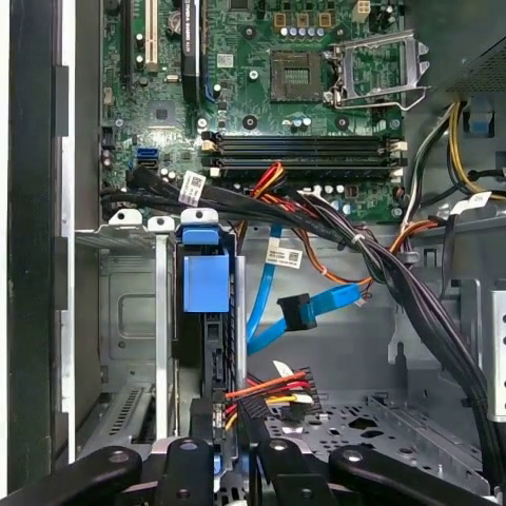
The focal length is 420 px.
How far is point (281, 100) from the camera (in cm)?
33.7
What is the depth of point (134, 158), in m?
0.34
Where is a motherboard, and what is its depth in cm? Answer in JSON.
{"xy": [218, 86], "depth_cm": 32.9}
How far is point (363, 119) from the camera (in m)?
0.34
